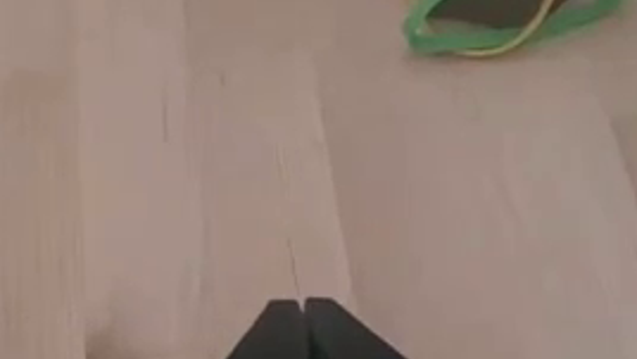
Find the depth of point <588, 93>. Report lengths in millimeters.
278 millimeters.
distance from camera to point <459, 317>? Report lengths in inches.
9.9 inches.
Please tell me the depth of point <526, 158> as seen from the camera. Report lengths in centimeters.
27.1 centimeters.
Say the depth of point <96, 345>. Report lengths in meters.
0.260 meters.
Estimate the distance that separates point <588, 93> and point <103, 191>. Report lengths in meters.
0.175 meters.
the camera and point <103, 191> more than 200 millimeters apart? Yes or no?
Yes.
